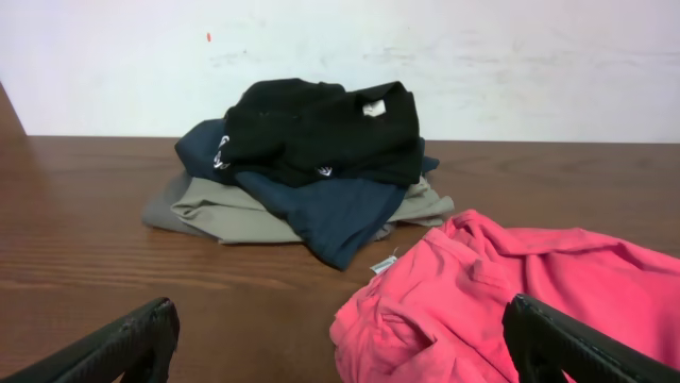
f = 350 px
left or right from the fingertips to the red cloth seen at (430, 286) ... right
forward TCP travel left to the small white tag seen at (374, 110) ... 35.2 centimetres
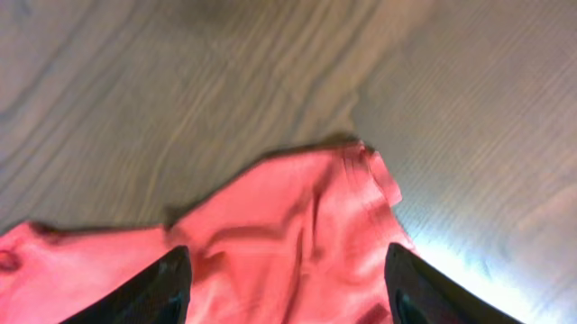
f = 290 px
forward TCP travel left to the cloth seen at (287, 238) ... 14.2 centimetres
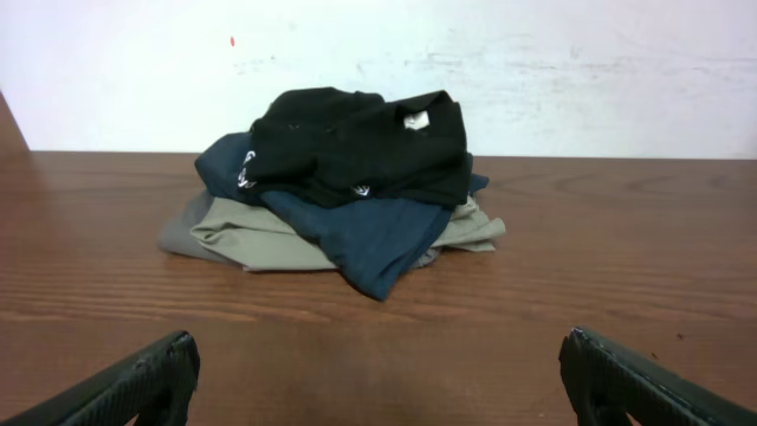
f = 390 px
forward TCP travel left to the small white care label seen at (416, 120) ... 35.7 centimetres
